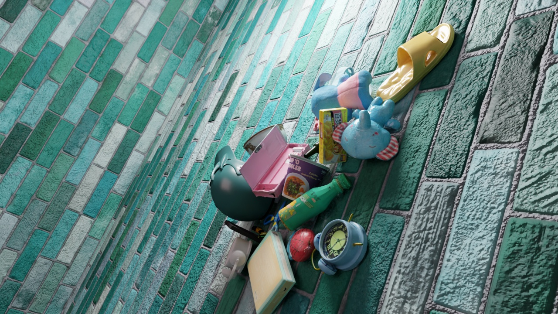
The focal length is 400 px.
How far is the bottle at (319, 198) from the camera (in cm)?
107.8
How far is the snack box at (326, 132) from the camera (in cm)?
110.5
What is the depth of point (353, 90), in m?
1.216
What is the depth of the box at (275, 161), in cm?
123.0
